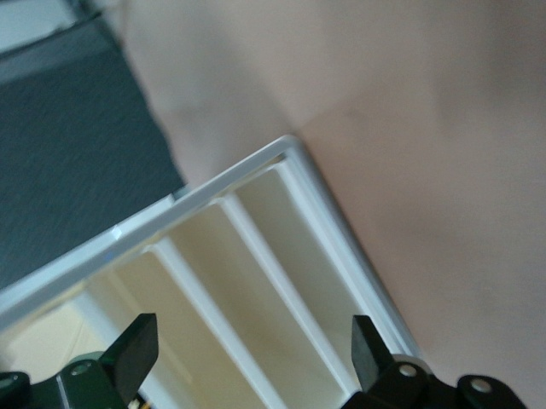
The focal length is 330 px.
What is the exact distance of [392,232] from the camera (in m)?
0.286

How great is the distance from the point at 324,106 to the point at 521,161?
14.4 centimetres

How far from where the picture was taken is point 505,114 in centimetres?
16.9

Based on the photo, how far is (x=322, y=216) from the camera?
0.327 meters

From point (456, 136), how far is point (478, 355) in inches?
8.00

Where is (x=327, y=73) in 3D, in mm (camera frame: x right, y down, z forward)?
(39, -101, 248)

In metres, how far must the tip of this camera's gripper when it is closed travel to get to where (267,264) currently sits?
0.136

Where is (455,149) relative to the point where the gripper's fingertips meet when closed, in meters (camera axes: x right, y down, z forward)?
(0.120, -0.098, 0.036)

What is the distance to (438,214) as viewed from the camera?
9.32 inches

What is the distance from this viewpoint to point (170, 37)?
41.8 cm

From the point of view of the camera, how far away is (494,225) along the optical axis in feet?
0.677

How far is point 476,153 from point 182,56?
367 millimetres

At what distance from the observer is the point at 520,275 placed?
0.690 feet

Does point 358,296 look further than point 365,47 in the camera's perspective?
Yes

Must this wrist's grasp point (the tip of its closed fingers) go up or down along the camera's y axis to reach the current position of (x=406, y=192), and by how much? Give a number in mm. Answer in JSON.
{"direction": "up", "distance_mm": 74}

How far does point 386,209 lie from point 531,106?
0.435 ft

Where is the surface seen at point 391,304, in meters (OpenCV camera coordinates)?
(0.121, 0.101, 0.344)

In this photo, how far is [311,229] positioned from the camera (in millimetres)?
349

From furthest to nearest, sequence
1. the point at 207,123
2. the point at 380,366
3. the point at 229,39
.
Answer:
1. the point at 207,123
2. the point at 229,39
3. the point at 380,366

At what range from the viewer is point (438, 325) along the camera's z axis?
12.00 inches

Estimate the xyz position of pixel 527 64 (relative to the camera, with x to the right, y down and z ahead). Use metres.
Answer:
(0.116, -0.066, 0.151)

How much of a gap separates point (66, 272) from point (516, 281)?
0.302m

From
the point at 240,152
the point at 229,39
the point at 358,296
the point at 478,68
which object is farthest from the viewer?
the point at 240,152

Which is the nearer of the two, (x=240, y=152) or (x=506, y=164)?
(x=506, y=164)

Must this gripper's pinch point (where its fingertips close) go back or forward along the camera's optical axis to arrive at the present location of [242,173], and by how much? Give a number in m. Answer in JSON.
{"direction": "forward", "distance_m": 0.119}

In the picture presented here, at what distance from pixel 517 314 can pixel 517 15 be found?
190 mm

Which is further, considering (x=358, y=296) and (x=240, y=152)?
(x=240, y=152)
